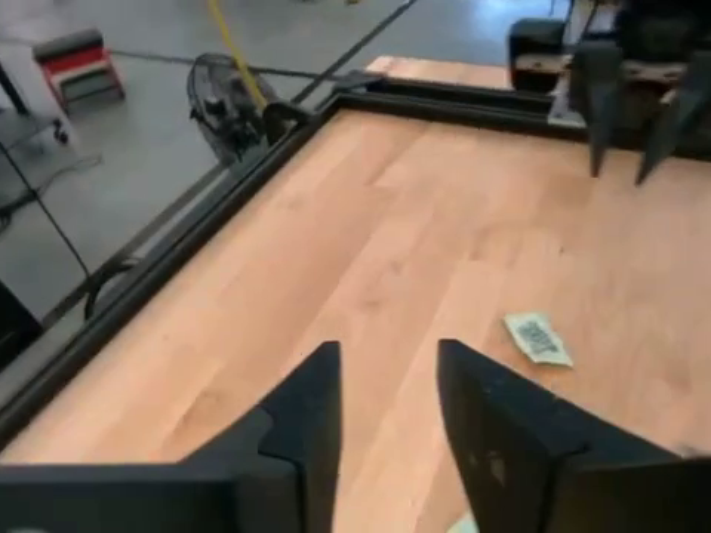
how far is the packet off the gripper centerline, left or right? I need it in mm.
146 millimetres to the right.
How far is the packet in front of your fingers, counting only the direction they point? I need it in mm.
244 millimetres.
